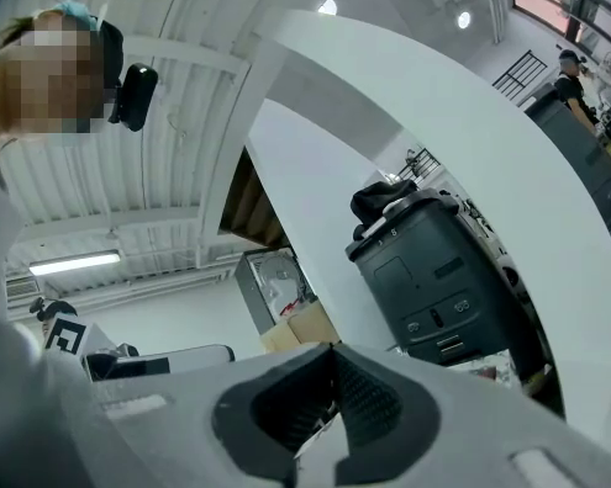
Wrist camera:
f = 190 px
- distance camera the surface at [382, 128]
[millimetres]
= 5107
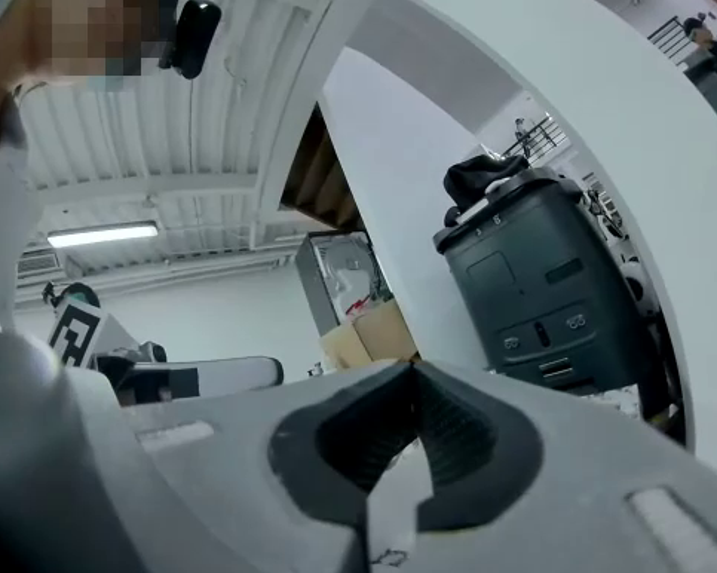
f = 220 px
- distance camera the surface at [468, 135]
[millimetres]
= 2438
